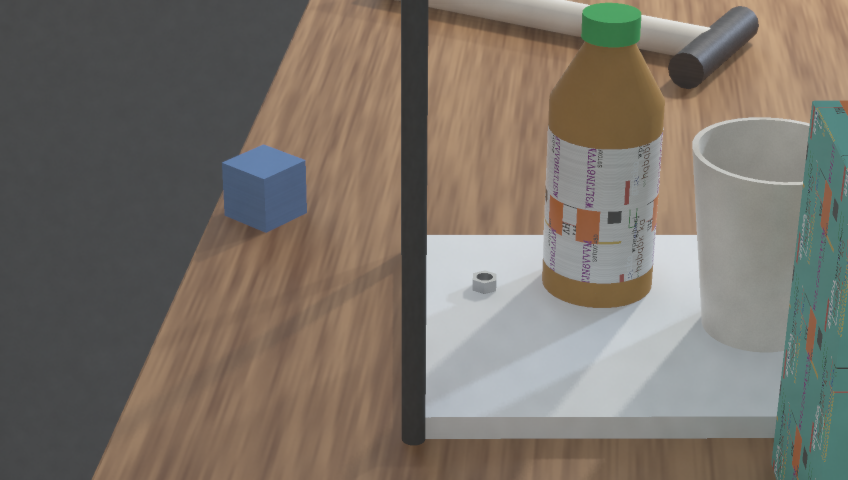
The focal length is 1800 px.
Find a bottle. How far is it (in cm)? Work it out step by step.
Pixel: (603, 166)
Opposite edges: (547, 152), (660, 158)
Apparent span = √((660 - 547)² + (158 - 152)²) = 113 px
True span ≈ 5.8 cm
Depth = focal length · true span / apparent span = 1800 · 5.8 / 113 = 92.4 cm
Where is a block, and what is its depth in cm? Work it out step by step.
Pixel: (264, 188)
Opposite edges: (223, 189), (305, 187)
Apparent span = √((305 - 223)² + (189 - 187)²) = 82 px
True span ≈ 4.9 cm
Depth = focal length · true span / apparent span = 1800 · 4.9 / 82 = 107.6 cm
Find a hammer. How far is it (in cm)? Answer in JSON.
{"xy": [656, 35], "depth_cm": 130.5}
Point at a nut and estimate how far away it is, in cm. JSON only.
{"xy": [484, 282], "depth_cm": 96.7}
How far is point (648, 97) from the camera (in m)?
0.92
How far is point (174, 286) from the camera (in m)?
2.43
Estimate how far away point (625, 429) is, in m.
0.87
